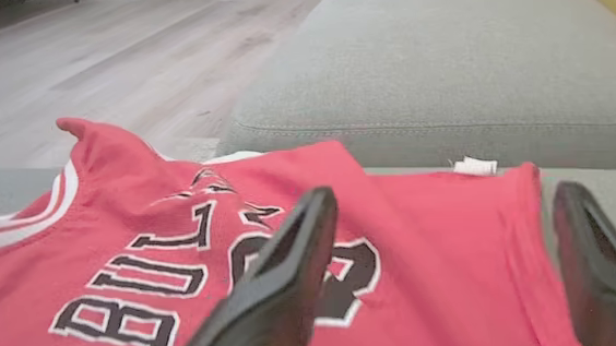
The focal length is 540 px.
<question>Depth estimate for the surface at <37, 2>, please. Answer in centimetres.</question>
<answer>The depth is 304.0 centimetres.</answer>
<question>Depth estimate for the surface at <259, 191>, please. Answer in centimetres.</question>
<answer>The depth is 37.4 centimetres.</answer>
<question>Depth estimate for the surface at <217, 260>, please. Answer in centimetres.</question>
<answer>The depth is 29.1 centimetres.</answer>
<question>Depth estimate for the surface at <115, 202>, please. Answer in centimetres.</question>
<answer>The depth is 36.3 centimetres.</answer>
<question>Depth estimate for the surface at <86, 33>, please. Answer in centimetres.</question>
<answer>The depth is 238.7 centimetres.</answer>
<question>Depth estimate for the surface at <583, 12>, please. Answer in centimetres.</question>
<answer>The depth is 77.2 centimetres.</answer>
